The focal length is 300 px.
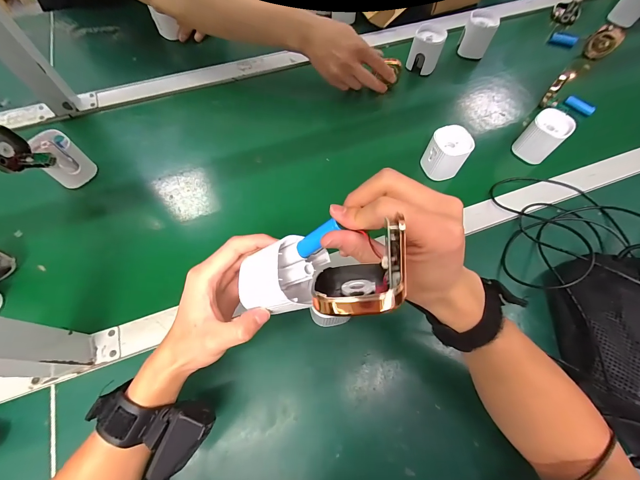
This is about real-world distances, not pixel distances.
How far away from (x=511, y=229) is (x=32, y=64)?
0.765 metres

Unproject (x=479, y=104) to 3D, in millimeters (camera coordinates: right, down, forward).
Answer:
(313, -266, 584)

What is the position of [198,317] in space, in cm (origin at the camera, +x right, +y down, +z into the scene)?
(-10.0, 6.3, 24.3)

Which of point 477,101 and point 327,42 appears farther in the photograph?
point 477,101

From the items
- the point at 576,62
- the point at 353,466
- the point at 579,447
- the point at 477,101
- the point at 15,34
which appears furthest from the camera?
the point at 576,62

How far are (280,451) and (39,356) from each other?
26.5 centimetres

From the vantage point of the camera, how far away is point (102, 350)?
360 mm

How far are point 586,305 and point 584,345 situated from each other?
46 millimetres

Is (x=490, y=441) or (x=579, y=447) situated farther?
(x=490, y=441)

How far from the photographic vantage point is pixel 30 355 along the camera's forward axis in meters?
0.287

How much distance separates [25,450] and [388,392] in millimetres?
403

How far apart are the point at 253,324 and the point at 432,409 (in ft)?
0.836

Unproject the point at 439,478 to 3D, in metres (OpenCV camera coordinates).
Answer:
(0.127, 0.254, 0.317)

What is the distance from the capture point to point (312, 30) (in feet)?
1.596

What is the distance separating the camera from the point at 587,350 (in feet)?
1.108

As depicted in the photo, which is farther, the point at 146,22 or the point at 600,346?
the point at 146,22

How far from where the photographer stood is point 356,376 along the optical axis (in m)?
0.357

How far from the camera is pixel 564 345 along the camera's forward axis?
372 mm

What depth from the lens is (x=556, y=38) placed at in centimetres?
66.0

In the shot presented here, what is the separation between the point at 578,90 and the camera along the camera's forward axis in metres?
0.976

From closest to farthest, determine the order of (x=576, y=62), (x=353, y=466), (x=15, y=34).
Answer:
(x=353, y=466), (x=15, y=34), (x=576, y=62)

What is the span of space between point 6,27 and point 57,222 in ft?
0.883

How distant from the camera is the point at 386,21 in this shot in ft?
2.126
